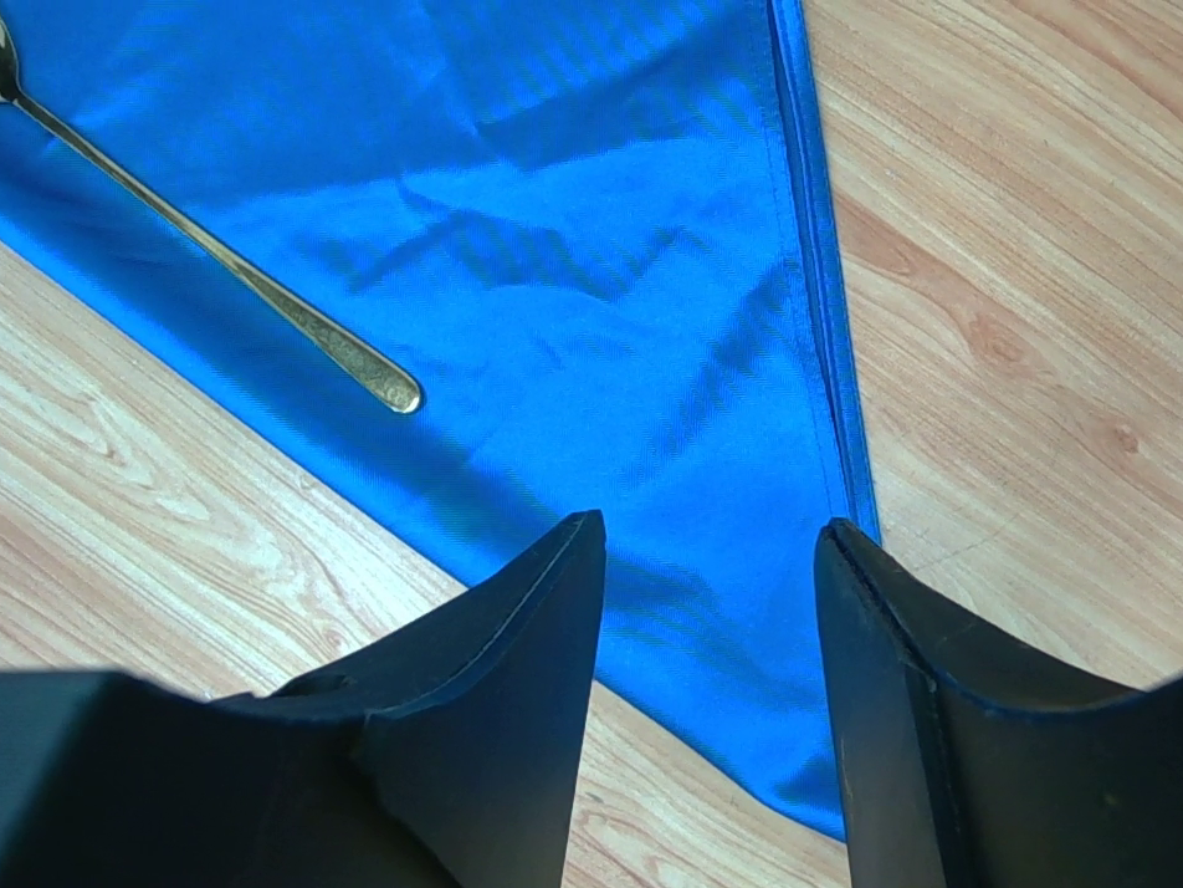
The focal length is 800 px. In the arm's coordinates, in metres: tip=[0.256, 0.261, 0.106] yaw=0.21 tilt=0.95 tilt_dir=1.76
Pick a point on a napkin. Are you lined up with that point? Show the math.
Napkin: pixel (517, 175)
Spot straight below the gripper: (705, 522)
Error right in the image ≈ -0.055 m
Error up in the image ≈ 0.106 m
Image right, in the arm's axes = (cos(yaw), sin(yaw)) = (cos(0.21), sin(0.21)) = (0.978, 0.208)
Image up, in the arm's axes = (-sin(yaw), cos(yaw)) = (-0.208, 0.978)
Move = error right * image right + error up * image up = -0.055 * (0.978, 0.208) + 0.106 * (-0.208, 0.978) = (-0.076, 0.092) m
Target = tip + move = (0.256, 0.261) + (-0.076, 0.092) = (0.180, 0.353) m
Distance to move = sqrt((-0.076)^2 + 0.092^2) = 0.119 m
Lined up (within 0.02 m)? 0.119 >= 0.02, so no
